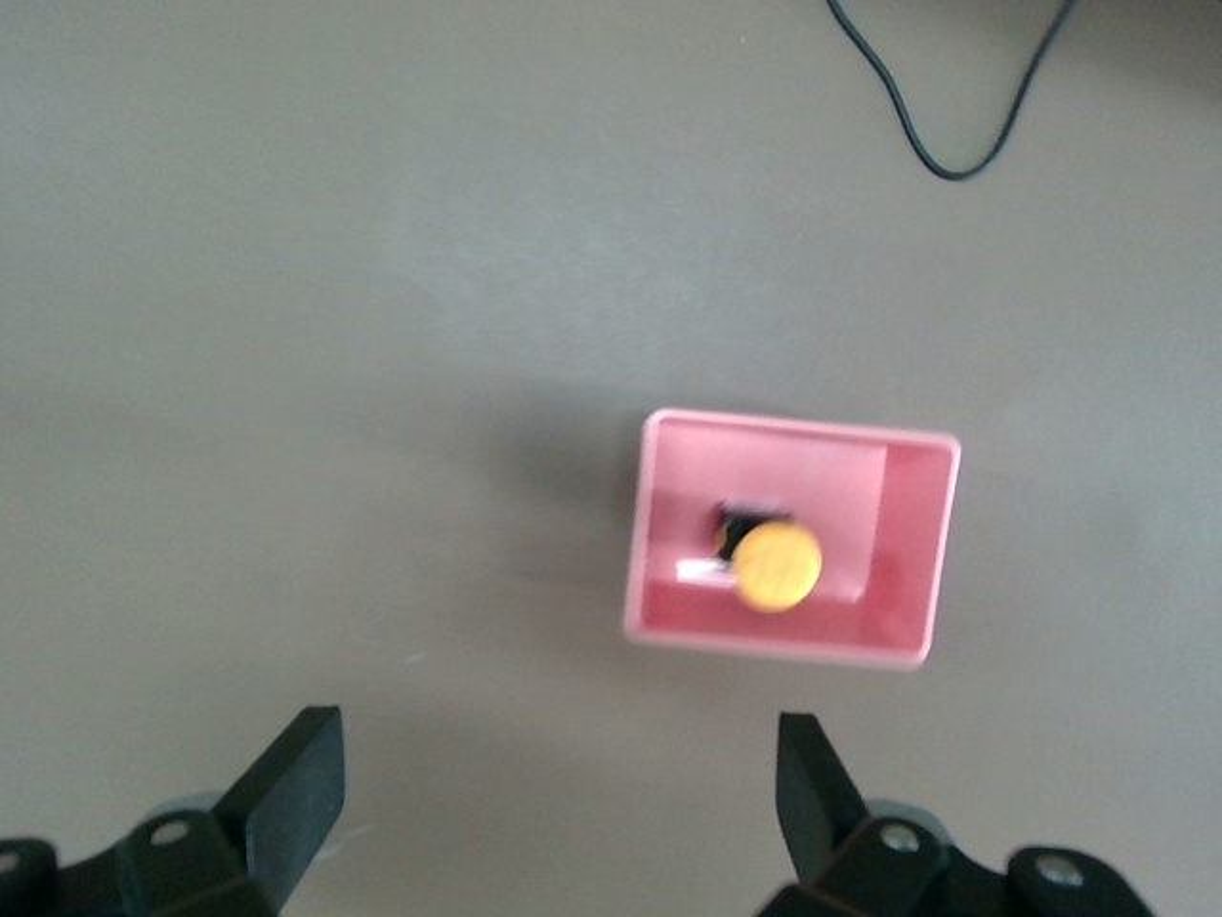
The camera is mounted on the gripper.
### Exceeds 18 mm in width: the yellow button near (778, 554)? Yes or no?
yes

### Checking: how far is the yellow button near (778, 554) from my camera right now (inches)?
The depth is 13.1 in.

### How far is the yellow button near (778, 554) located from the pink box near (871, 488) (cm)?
Around 10.4 cm, point to point.

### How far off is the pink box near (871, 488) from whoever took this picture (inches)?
Around 16.0 in.

